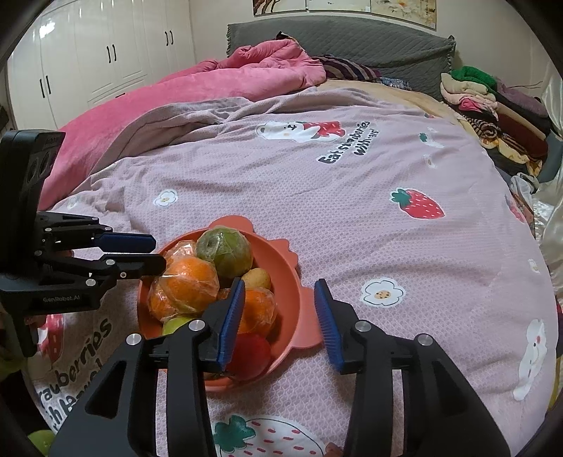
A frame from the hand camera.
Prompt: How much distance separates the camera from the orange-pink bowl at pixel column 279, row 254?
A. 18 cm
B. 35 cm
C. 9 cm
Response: A. 18 cm

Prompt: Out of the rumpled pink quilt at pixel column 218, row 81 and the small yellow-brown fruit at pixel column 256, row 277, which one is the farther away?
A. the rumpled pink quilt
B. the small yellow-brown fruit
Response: A. the rumpled pink quilt

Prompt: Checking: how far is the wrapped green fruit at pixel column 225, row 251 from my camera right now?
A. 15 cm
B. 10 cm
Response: A. 15 cm

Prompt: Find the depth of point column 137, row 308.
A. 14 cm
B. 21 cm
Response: A. 14 cm

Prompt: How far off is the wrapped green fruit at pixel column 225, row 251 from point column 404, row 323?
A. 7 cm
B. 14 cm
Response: B. 14 cm

